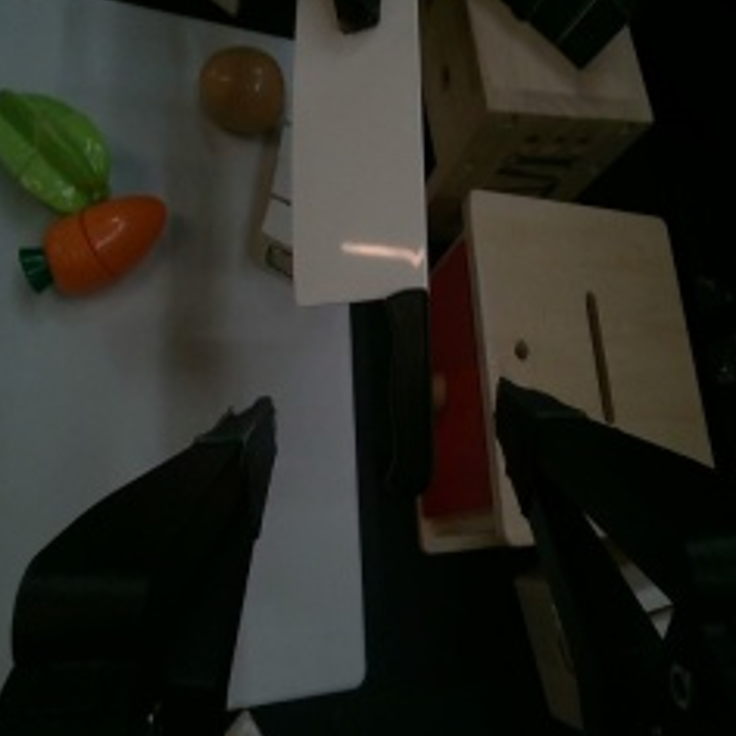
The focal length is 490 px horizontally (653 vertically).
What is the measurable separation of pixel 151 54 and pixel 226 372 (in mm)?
175

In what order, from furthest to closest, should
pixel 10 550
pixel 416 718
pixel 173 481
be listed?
pixel 416 718
pixel 10 550
pixel 173 481

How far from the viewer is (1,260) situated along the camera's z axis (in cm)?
26.4

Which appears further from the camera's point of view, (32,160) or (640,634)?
(32,160)

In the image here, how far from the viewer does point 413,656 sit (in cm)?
30.4

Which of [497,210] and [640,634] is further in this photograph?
[497,210]

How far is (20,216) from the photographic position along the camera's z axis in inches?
10.72

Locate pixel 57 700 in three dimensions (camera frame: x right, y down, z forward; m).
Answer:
(-0.043, 0.035, 0.067)

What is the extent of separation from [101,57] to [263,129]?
0.11 meters

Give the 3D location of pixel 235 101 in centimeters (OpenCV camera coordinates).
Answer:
(-8.8, -13.2, 31.9)

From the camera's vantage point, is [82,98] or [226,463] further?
[82,98]

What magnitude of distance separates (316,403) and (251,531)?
0.20 meters

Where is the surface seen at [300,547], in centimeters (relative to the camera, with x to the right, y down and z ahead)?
(-4.0, 8.1, 29.4)

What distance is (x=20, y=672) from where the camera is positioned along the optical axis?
70 millimetres

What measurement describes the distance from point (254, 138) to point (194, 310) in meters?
0.11

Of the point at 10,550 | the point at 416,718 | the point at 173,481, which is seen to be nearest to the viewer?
the point at 173,481

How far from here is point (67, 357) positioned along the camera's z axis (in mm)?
266

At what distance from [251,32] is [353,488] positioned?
0.859ft

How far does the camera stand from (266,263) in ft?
1.07

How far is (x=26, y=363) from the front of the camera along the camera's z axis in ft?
0.85

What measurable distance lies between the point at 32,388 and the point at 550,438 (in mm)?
264

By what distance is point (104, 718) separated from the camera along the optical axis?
66 millimetres

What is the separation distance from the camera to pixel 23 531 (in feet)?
0.80
